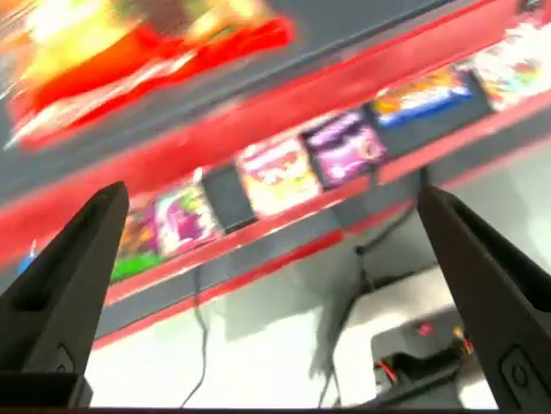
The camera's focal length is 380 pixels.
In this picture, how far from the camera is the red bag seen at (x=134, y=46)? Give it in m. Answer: ~0.213 meters
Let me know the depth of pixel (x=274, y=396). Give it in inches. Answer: ~40.5 inches
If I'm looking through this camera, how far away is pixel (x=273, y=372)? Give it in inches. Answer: ~40.8 inches
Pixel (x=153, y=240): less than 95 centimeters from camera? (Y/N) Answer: Y
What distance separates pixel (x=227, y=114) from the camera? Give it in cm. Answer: ~23.4 centimeters
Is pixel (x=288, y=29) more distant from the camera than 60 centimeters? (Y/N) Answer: N
